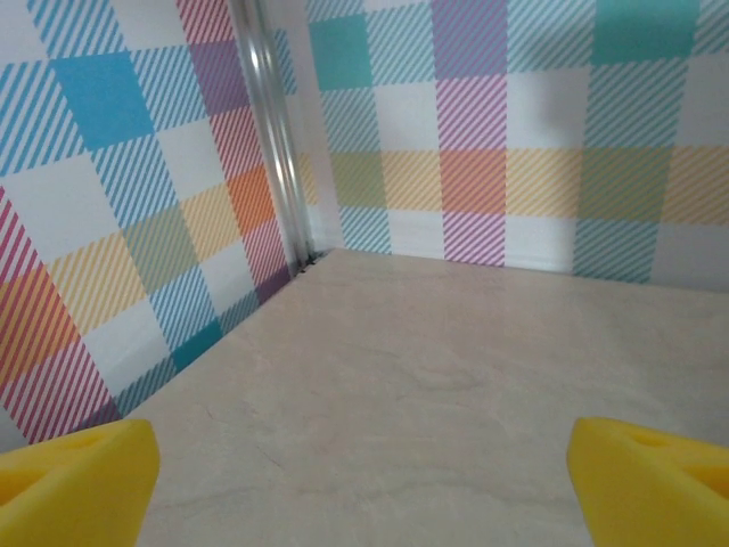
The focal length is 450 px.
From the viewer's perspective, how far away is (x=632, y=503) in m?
0.073

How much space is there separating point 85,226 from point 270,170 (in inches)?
11.99

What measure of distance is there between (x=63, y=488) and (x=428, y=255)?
63.9 cm

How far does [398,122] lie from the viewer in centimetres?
60.7

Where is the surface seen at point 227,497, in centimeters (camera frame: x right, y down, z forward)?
(-10.6, 18.0, 36.0)

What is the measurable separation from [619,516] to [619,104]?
51.9 cm

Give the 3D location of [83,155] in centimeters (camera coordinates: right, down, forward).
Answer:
(-28.2, -12.3, 45.5)

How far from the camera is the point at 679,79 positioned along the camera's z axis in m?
0.446

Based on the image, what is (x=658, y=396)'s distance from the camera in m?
0.389

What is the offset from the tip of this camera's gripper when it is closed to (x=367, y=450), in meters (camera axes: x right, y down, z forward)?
(0.007, 0.115, 0.290)

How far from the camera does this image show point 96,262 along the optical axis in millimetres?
479

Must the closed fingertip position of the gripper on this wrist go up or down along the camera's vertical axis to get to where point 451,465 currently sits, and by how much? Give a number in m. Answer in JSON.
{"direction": "down", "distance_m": 0.118}

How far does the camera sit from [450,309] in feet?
1.819

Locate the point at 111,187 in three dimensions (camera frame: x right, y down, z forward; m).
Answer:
(-0.270, -0.096, 0.485)

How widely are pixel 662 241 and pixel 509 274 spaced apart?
0.179m

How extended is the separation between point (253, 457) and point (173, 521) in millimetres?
77

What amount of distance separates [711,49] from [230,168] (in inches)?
22.24

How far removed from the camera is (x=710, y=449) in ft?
0.244

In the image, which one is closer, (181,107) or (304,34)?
(181,107)

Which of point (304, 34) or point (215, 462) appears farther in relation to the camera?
point (304, 34)

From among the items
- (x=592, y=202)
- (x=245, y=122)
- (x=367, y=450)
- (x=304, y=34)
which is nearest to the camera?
(x=367, y=450)

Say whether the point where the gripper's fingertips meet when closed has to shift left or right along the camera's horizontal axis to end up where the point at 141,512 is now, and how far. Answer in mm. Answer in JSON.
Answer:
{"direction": "left", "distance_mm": 44}

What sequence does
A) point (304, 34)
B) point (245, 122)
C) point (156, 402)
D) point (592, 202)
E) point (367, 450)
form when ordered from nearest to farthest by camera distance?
point (367, 450)
point (156, 402)
point (592, 202)
point (304, 34)
point (245, 122)

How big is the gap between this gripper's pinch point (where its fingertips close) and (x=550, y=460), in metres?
0.316

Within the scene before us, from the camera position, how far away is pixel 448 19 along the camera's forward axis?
51.9 cm

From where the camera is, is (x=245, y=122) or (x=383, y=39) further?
(x=245, y=122)

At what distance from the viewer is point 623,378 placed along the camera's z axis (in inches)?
16.24
